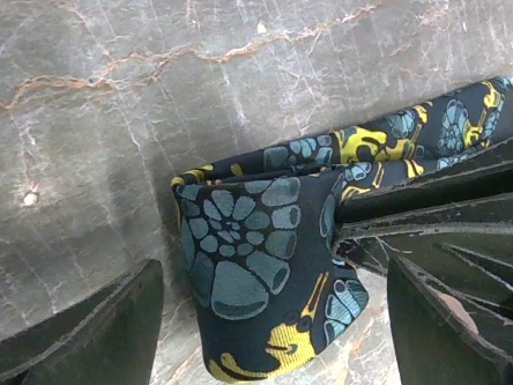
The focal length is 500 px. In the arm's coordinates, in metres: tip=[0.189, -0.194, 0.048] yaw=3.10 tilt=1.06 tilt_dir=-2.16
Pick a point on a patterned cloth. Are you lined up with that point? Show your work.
Patterned cloth: at (280, 296)
Where the gripper would land if it went straight down: (272, 268)
Gap right in the picture ≈ -0.003 m
Gap up in the picture ≈ -0.007 m
Picture right, in the arm's axes = (cos(yaw), sin(yaw)) = (cos(3.10), sin(3.10)) = (-0.999, 0.042)
Picture up, in the arm's axes = (-sin(yaw), cos(yaw)) = (-0.042, -0.999)
Move = gap right × picture right + gap up × picture up = -0.003 × (-0.999, 0.042) + (-0.007) × (-0.042, -0.999) = (0.003, 0.007) m
New position = tip + move = (0.189, -0.194) + (0.003, 0.007) = (0.192, -0.187) m
Distance to move = √(0.003² + 0.007²) = 0.008 m
Lined up (within 0.02 m)? 0.008 < 0.02, so yes
